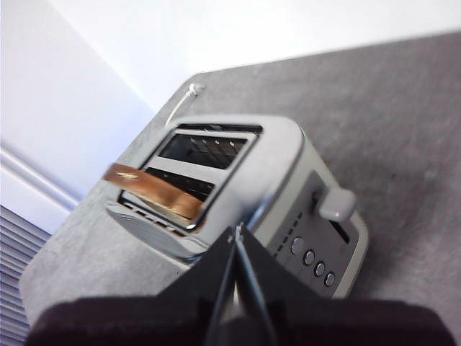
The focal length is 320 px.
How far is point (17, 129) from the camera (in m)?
1.22
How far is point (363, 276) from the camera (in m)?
0.34
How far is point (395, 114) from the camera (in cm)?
45.1
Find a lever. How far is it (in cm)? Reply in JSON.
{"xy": [336, 204], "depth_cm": 24.8}
